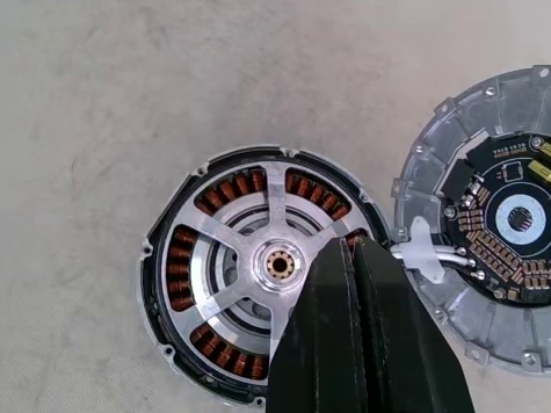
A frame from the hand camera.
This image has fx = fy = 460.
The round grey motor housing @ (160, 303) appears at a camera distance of 0.15 meters.
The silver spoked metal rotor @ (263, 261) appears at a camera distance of 0.15 meters.
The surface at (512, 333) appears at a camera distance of 0.13 meters.
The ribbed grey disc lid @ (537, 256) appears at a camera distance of 0.13 meters.
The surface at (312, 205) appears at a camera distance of 0.16 meters.
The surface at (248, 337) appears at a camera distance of 0.15 meters.
